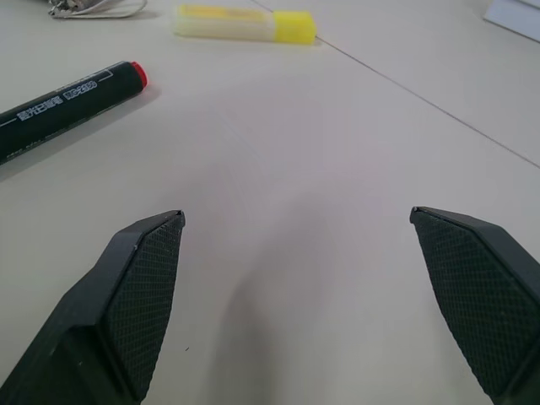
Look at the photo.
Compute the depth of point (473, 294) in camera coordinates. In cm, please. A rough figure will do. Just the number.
7
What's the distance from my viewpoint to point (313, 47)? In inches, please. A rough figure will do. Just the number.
10
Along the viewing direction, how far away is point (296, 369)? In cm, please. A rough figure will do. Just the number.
11
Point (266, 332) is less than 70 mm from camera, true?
nope
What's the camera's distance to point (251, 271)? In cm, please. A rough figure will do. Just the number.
13
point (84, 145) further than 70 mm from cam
yep
